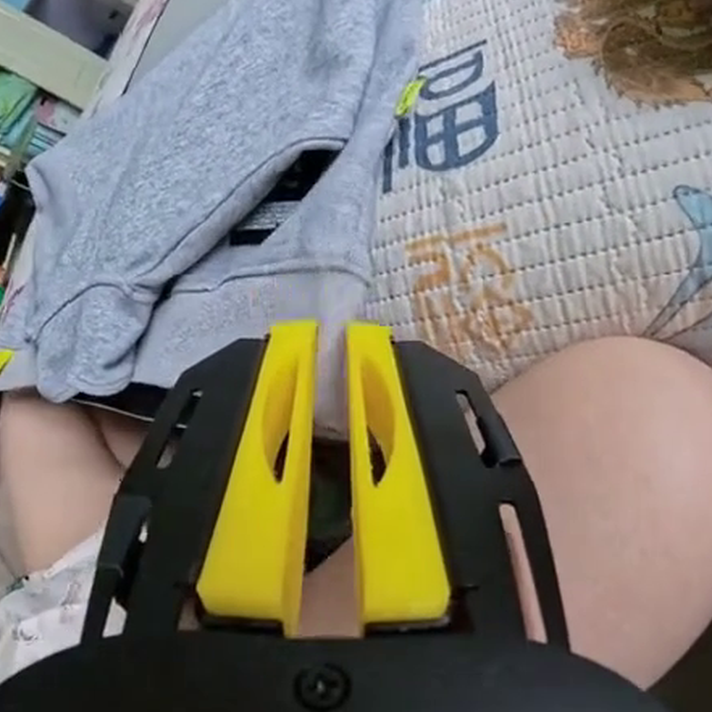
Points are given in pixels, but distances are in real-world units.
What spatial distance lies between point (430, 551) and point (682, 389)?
0.14 meters

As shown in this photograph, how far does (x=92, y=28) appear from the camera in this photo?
7.675 ft

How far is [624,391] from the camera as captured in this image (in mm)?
164

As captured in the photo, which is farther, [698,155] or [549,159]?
[549,159]

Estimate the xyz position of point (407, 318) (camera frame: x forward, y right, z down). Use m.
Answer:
(0.234, 0.027, -0.019)

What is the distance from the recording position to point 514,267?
201mm

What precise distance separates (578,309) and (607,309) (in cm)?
1.3

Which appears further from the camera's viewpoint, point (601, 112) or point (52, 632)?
point (52, 632)

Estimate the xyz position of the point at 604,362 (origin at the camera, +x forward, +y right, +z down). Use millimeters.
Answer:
(175, 104, 3)

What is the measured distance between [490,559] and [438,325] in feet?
0.55

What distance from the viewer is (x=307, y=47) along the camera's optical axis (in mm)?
294

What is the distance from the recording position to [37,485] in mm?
481

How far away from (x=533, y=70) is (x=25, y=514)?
2.243ft

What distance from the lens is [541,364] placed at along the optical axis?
0.19 meters

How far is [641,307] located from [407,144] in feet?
0.50

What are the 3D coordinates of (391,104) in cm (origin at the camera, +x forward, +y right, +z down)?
(24.6, 2.3, -14.9)

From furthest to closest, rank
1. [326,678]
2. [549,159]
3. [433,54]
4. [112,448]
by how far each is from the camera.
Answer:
[112,448] → [433,54] → [549,159] → [326,678]

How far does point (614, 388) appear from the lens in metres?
0.17

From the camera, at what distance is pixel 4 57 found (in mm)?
1758

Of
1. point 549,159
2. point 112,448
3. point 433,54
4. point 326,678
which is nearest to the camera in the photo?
point 326,678

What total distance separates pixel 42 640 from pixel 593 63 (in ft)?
1.70

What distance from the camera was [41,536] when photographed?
1.494 ft

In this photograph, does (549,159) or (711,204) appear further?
(549,159)
